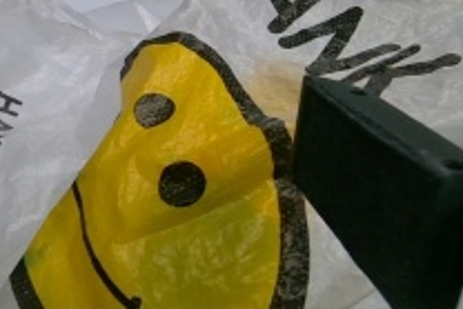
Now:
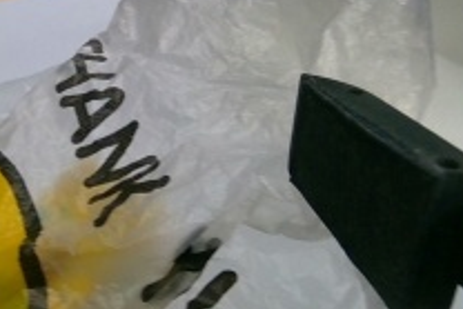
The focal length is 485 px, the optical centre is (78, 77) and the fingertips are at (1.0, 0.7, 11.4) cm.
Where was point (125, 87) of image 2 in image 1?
out of view
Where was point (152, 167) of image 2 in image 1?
[406, 53]
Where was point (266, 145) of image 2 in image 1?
out of view
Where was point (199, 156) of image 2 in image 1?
out of view
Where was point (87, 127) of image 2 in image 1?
[289, 16]
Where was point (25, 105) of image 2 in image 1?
out of view
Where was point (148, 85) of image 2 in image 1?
out of view
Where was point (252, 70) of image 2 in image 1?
out of view
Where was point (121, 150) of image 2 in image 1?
[342, 38]
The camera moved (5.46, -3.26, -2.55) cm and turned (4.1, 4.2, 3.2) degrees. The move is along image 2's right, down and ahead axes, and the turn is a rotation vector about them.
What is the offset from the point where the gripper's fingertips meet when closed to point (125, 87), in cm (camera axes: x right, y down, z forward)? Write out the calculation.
In image 1: out of view, so can't triangulate
Depth by eye ≈ 20.1 cm
Right of the camera = (x - centre x) · depth / focal length = (125 - 78) · 20.1 / 485 = 1.9 cm
Down from the camera = (y - centre y) · depth / focal length = (87 - 77) · 20.1 / 485 = 0.4 cm
Offset = (right, down, depth) - fingertips = (1.9, 0.4, 20.1) - (1.0, 0.7, 11.4) = (0.9, -0.3, 8.7) cm
Between the fingers? no
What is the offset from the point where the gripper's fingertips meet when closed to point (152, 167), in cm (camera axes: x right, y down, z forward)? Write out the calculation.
In image 1: (406, 53)
Lens distortion: small
Without the rotation = (406, 53) rotated by (-4.1, -4.2, -3.2) degrees = (355, 72)
Parallax in x = 355 - 152 = 203 px
Pixels from centre = 355 - 78 = 277 px
Depth = (focal length · move right - pixels from centre · move ahead) / parallax = (485 · 5.46 - 277 · (-2.55)) / 203 = (2648.1 - (-706.35)) / 203 = 3354.45 / 203 = 16.5 cm
Right of the camera = (x - centre x) · depth / focal length = (152 - 78) · 16.5 / 485 = 2.5 cm
Down from the camera = (y - centre y) · depth / focal length = (167 - 77) · 16.5 / 485 = 3.1 cm
Offset = (right, down, depth) - fingertips = (2.5, 3.1, 16.5) - (1.0, 0.7, 11.4) = (1.5, 2.4, 5.1) cm
Between the fingers? no
